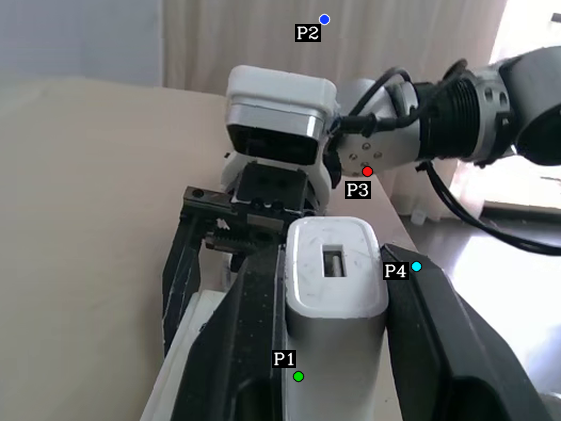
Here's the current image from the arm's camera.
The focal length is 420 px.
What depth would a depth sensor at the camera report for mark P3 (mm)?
299
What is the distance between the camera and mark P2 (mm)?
1400
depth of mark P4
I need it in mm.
82
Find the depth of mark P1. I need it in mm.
92
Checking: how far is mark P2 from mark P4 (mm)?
1470
